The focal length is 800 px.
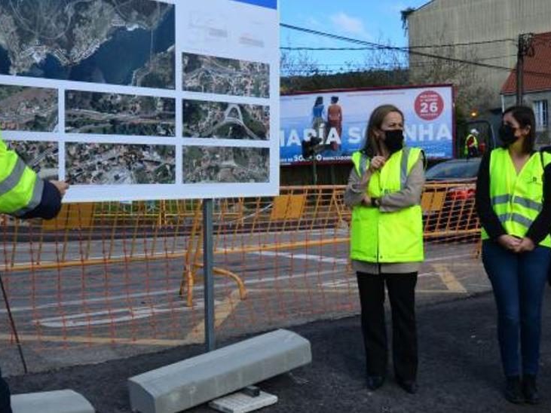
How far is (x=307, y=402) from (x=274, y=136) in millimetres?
1630

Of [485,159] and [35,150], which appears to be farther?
[485,159]

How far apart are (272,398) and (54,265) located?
228cm

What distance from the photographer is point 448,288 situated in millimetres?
8602

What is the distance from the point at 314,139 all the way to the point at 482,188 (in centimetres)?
2870

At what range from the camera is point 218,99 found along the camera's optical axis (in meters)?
4.66

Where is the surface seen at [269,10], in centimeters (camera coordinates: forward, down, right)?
(492, -120, -4)

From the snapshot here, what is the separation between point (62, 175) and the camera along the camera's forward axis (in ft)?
13.2

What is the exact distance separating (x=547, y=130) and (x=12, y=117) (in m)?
51.1

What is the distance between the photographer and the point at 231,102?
4.76m

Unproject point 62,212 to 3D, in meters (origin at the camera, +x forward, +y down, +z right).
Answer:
(5.67, 0.04, -1.48)

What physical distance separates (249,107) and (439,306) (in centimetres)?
346

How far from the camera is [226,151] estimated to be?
476 cm

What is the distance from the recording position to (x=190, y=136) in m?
4.55

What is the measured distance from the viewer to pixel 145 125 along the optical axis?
14.2 ft

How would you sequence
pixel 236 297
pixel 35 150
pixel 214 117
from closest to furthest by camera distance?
pixel 35 150 < pixel 214 117 < pixel 236 297

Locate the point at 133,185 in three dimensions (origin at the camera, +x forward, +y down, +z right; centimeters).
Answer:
(432, -11, -75)

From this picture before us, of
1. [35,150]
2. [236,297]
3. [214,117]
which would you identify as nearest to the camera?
[35,150]

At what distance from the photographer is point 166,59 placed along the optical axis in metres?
4.42

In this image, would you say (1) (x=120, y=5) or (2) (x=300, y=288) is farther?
(2) (x=300, y=288)

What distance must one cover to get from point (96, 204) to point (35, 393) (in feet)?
6.57

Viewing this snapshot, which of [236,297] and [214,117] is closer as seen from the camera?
[214,117]

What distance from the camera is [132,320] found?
23.3ft
